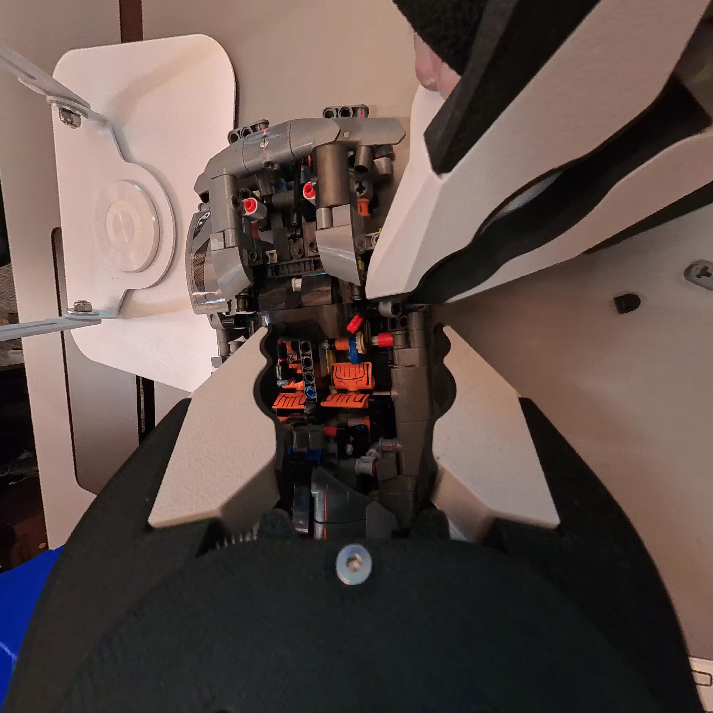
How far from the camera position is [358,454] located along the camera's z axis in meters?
0.141

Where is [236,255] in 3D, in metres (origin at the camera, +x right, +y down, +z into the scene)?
(-0.056, -0.047, 0.139)

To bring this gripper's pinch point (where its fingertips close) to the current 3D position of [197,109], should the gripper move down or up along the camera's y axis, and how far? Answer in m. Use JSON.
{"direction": "up", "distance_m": 0.138}

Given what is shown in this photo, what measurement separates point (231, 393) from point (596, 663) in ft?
0.299

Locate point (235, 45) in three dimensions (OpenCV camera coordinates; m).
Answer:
(-0.070, -0.181, 0.174)

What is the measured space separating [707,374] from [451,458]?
0.146m

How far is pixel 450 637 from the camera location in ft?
0.137

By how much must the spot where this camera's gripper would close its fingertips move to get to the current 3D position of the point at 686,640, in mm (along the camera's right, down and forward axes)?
(168, 160, 1)

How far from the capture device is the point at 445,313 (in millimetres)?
164

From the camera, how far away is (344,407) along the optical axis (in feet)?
0.507

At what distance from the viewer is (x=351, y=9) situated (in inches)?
5.97

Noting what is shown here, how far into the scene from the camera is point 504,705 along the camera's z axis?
37 millimetres

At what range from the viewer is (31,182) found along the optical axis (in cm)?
25.3

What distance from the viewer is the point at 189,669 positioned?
0.039 meters

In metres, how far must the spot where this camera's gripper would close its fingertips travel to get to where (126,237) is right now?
0.188

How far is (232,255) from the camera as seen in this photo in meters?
0.140

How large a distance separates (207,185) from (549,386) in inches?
7.72

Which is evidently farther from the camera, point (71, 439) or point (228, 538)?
point (71, 439)

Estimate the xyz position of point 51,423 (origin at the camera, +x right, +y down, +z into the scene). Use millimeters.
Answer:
(-314, 69, 308)

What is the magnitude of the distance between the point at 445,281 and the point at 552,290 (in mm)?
69

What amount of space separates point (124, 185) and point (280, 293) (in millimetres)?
159

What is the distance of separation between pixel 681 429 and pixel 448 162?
0.168 metres

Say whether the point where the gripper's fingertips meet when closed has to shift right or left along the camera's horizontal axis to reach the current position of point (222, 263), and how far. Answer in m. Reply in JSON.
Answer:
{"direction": "left", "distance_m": 0.064}

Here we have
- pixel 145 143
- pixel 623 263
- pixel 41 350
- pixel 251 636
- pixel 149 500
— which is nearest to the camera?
pixel 251 636

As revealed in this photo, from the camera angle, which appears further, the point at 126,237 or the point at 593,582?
the point at 126,237

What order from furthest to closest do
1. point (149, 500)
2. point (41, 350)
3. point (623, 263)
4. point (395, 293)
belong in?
point (41, 350) > point (623, 263) > point (395, 293) > point (149, 500)

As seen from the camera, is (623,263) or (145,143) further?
(145,143)
